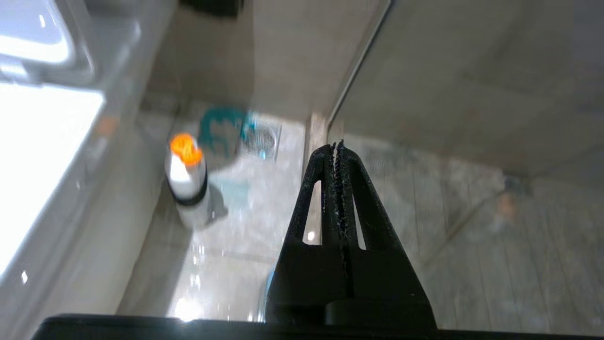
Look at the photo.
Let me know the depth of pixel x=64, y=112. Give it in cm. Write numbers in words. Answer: Twenty-five centimetres
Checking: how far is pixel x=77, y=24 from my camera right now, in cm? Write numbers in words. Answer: Twenty-one centimetres
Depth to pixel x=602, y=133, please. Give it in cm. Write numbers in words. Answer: Seventy-two centimetres
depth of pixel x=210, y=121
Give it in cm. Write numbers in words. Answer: Seventy-five centimetres
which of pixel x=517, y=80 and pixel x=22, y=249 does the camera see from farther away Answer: Pixel x=517, y=80
